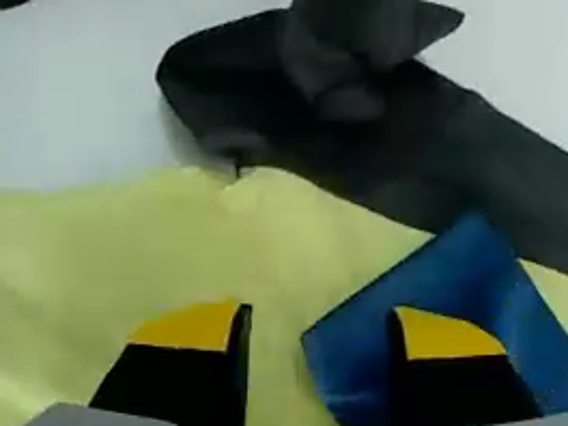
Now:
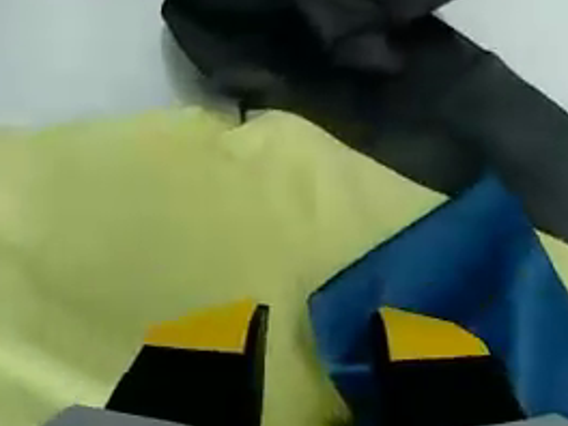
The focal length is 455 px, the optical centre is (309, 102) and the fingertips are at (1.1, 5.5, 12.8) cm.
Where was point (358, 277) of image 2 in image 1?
[349, 315]
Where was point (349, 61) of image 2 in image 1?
[333, 114]
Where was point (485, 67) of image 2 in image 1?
[467, 107]
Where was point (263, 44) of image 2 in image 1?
[250, 105]
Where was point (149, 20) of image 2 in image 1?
[144, 85]
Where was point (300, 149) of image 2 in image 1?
[290, 202]
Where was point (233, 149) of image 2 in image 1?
[228, 205]
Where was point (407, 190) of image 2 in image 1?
[393, 232]
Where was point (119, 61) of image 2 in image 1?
[118, 126]
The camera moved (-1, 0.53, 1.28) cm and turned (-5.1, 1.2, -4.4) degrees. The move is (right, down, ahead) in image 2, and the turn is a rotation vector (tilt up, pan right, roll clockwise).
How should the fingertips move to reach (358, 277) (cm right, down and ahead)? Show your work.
Same point in image 1: (349, 315)
Lens distortion: significant, but it mostly cancels in the depth
Corrected for the turn = (349, 315) rotated by (5.1, -1.2, 4.4) degrees = (324, 269)
Shift in x = 324 - 358 = -34 px
Pixels from centre = 324 - 309 = 15 px
Depth = (focal length * move right - pixels from centre * move ahead) / shift = (455 * (-1) - 15 * 1.28) / (-34) = (-455 - 19.2) / (-34) = -474.2 / (-34) = 13.9 cm
Right of the camera ≈ 1.6 cm
Down from the camera ≈ 5.7 cm
Offset = (right, down, depth) - fingertips = (1.6, 5.7, 13.9) - (1.1, 5.5, 12.8) = (0.5, 0.2, 1.1) cm
Is that point where the fingertips would close? maybe
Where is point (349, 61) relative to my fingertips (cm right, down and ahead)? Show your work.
Same point in image 1: (333, 114)
Lens distortion: small
Corrected for the turn = (333, 114) rotated by (5.1, -1.2, 4.4) degrees = (324, 75)
Shift in x = 324 - 349 = -25 px
Pixels from centre = 324 - 309 = 15 px
Depth = (focal length * move right - pixels from centre * move ahead) / shift = (455 * (-1) - 15 * 1.28) / (-25) = (-455 - 19.2) / (-25) = -474.2 / (-25) = 19.0 cm
Right of the camera = (x - centre x) * depth / focal length = (349 - 309) * 19.0 / 455 = 1.7 cm
Down from the camera = (y - centre y) * depth / focal length = (61 - 102) * 19.0 / 455 = -1.7 cm
Offset = (right, down, depth) - fingertips = (1.7, -1.7, 19.0) - (1.1, 5.5, 12.8) = (0.6, -7.2, 6.2) cm
Is that point where the fingertips would close? no
